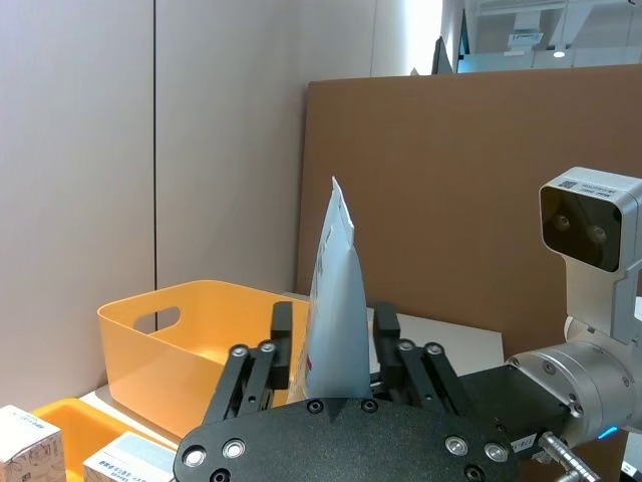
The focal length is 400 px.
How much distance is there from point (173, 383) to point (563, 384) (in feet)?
1.148

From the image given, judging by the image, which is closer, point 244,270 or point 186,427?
point 186,427

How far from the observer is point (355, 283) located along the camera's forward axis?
5.39 inches

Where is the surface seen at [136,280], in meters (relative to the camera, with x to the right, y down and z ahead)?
(-0.257, 0.053, 0.551)

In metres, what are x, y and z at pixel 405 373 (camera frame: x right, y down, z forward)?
(0.033, 0.050, 0.151)

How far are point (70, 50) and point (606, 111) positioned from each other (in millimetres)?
791

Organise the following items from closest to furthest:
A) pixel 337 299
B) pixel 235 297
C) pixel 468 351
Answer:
1. pixel 337 299
2. pixel 235 297
3. pixel 468 351

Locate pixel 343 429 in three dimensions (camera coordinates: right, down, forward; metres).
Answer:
(0.007, 0.057, 0.122)

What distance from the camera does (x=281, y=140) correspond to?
0.858 meters

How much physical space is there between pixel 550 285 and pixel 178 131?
0.711 m

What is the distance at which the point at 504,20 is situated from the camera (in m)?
3.132

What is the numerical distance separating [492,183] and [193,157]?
55.2cm

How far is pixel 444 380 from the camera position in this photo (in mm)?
146

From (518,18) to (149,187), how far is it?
3.545 meters

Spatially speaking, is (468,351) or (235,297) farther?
(468,351)

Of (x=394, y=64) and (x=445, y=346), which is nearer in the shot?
(x=445, y=346)

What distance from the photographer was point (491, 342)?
764 mm

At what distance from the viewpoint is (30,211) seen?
40.8 centimetres

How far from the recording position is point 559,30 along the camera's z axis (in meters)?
2.978

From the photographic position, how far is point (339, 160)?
90.1cm

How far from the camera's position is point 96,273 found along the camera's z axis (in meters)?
0.491

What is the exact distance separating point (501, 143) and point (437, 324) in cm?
38.8

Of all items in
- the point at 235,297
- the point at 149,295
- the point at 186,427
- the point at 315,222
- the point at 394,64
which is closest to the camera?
the point at 186,427
